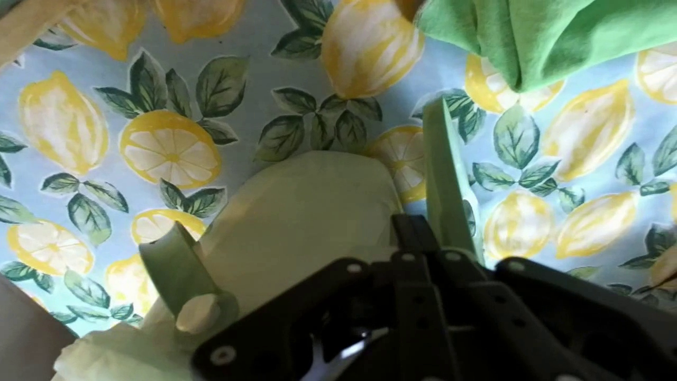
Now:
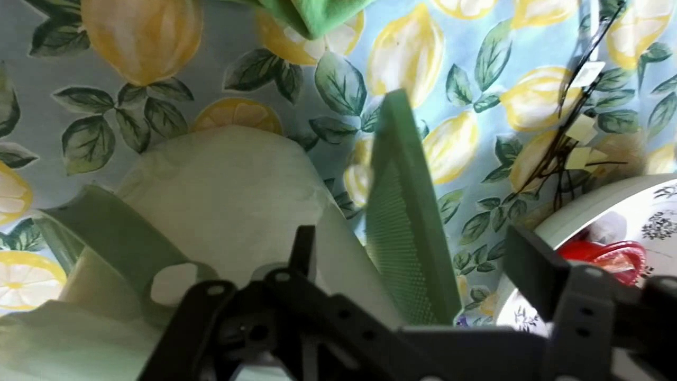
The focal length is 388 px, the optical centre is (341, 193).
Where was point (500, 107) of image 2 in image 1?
[667, 195]
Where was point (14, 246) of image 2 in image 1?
[186, 209]
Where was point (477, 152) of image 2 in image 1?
[626, 234]
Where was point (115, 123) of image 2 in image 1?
[309, 125]
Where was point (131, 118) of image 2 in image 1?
[324, 124]
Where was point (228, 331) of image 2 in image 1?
on the gripper
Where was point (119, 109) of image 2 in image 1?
[318, 114]
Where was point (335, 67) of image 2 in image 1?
[517, 120]
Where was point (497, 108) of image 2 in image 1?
[663, 195]
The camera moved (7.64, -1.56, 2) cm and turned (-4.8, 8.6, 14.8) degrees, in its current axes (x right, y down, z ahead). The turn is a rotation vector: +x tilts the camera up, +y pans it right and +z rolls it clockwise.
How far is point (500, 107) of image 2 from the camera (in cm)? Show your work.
Same point in image 1: (667, 195)
Lens distortion: small
Corrected for the turn = (667, 195) rotated by (4.8, -8.6, -14.8) degrees = (569, 95)
Disparity in x = 569 - 500 = 69 px
Pixels from centre = 569 - 341 = 228 px
Depth = (focal length * move right - pixels from centre * move ahead) / disparity = (388 * 7.64 - 228 * 2) / 69 = (2964.32 - 456) / 69 = 2508.32 / 69 = 36.4 cm
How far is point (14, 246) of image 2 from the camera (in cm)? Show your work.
Same point in image 1: (186, 209)
Lens distortion: small
Corrected for the turn = (186, 209) rotated by (4.8, -8.6, -14.8) degrees = (121, 226)
Disparity in x = 121 - 14 = 107 px
Pixels from centre = 121 - 341 = -220 px
Depth = (focal length * move right - pixels from centre * move ahead) / disparity = (388 * 7.64 - (-220) * 2) / 107 = (2964.32 - (-440)) / 107 = 3404.32 / 107 = 31.8 cm
